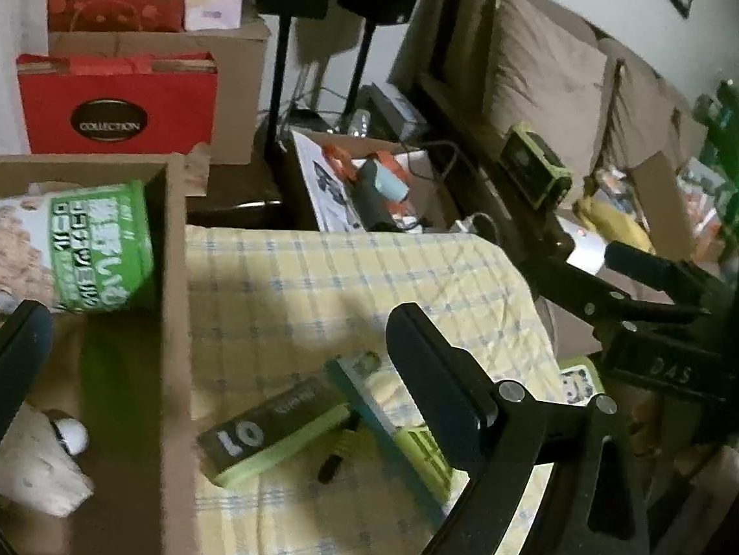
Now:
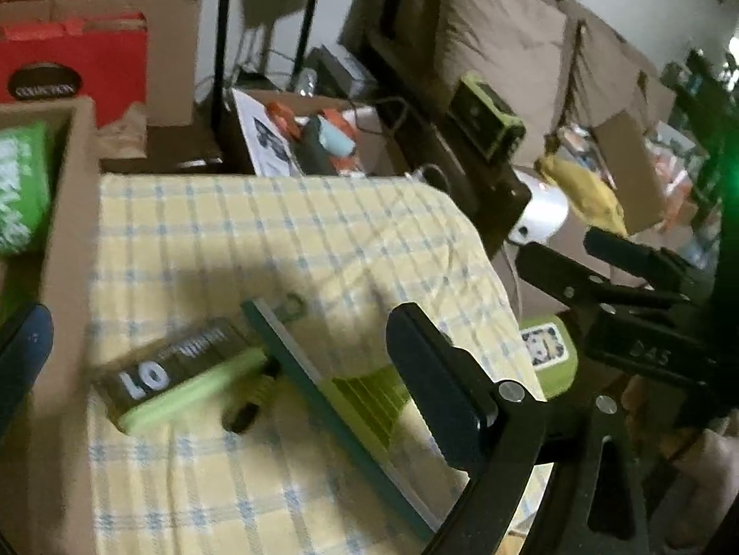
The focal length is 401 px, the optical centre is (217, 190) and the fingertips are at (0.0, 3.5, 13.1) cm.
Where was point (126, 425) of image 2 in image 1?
[222, 481]
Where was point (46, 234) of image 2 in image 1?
[159, 306]
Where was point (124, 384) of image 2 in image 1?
[222, 442]
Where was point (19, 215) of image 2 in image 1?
[119, 278]
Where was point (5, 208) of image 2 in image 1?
[105, 272]
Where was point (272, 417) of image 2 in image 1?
[352, 467]
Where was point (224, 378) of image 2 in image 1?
[313, 433]
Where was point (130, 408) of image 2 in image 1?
[229, 466]
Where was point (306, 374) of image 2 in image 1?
[381, 425]
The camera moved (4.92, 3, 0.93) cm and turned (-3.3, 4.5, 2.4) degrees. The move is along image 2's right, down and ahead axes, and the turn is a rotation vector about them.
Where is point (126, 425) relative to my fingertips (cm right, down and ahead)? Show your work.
Match in image 1: (222, 481)
Lens distortion: too large to triangulate
Depth by eye ≈ 20.6 cm
Right of the camera ≈ -5.5 cm
Down from the camera ≈ 14.0 cm
From the fingertips = (right, down, depth) - fingertips = (-5.5, 14.0, 20.6) - (0.0, 3.5, 13.1) = (-5.5, 10.5, 7.5) cm
If I closed now, would that point be between the fingertips? no
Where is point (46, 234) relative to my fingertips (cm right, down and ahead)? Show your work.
Match in image 1: (159, 306)
Lens distortion: too large to triangulate
Depth by eye ≈ 25.3 cm
Right of the camera ≈ -11.5 cm
Down from the camera ≈ 3.0 cm
From the fingertips = (right, down, depth) - fingertips = (-11.5, 3.0, 25.3) - (0.0, 3.5, 13.1) = (-11.5, -0.5, 12.2) cm
If I closed now, would that point be between the fingertips? no
